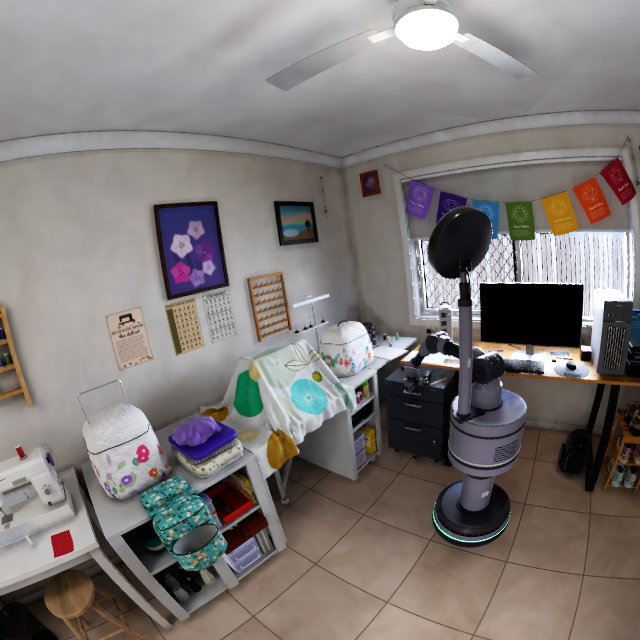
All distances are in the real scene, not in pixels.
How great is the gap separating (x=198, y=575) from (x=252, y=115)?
101.20 inches

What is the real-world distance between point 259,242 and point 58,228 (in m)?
1.31

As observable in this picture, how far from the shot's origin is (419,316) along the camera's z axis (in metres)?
2.63

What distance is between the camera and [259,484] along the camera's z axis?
1.27 meters

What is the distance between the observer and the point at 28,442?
37.64 inches

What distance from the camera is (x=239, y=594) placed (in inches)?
43.89

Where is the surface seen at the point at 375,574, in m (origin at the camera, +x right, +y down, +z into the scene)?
(0.287, 1.314, 1.191)

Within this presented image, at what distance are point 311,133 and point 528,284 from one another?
1786mm

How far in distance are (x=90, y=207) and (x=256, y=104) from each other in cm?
102.7

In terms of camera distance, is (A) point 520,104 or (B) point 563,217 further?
(B) point 563,217

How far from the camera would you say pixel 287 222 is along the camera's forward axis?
2.23 meters

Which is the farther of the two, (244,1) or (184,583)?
(184,583)

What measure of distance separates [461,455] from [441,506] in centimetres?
45.0

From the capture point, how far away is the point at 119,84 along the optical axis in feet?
2.65

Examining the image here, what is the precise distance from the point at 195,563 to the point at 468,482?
1.23m

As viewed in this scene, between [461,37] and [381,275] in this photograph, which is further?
[381,275]

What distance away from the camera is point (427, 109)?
1570mm

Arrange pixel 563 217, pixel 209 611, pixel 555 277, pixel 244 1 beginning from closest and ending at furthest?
pixel 244 1
pixel 209 611
pixel 563 217
pixel 555 277

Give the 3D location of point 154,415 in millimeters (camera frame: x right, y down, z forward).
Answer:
(-947, 546, 1530)

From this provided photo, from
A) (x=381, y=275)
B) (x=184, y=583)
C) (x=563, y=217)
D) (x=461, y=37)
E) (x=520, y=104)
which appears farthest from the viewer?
(x=381, y=275)

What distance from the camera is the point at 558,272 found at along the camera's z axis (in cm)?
456.7

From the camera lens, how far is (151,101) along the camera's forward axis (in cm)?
103.0

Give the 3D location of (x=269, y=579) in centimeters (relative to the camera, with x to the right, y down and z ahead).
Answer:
(-27.0, 138.7, 122.0)
